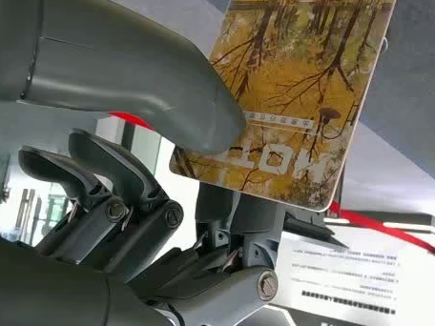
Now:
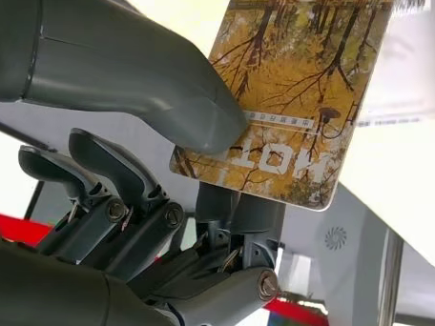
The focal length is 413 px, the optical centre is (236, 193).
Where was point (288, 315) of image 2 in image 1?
hidden
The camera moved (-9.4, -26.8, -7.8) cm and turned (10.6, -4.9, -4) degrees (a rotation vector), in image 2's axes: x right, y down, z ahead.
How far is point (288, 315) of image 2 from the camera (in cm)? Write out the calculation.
In image 1: hidden, so can't triangulate
Depth ≈ 135.8 cm
